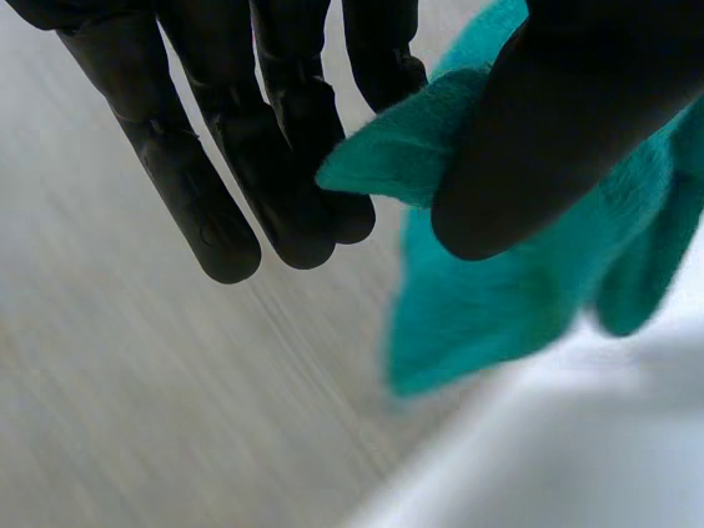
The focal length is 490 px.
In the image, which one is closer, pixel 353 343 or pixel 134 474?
pixel 134 474

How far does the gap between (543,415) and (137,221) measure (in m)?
0.48

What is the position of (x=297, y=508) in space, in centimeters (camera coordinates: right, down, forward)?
(-6.3, 28.3, 55.9)

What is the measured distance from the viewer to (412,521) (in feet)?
1.60

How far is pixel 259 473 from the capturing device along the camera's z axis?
550mm

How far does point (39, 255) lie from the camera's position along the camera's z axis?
48.9 centimetres

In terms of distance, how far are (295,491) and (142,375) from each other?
0.713 ft

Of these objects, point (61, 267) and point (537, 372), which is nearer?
point (61, 267)

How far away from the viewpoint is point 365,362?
62.6 cm

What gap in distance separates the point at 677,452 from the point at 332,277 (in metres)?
0.40

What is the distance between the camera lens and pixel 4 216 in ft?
1.58

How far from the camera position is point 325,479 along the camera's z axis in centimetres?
57.7

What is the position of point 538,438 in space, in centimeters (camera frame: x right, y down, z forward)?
(18.9, 17.7, 48.7)

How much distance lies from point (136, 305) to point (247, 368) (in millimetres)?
139

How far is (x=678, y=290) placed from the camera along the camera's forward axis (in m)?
0.58

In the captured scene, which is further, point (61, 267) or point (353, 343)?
point (353, 343)

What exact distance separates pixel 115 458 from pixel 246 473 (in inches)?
5.40

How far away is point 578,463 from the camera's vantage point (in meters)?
0.42

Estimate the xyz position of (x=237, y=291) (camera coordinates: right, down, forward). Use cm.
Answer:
(-13.1, 3.2, 56.6)

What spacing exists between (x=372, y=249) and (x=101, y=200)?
0.32 meters

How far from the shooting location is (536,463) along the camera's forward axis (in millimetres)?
455
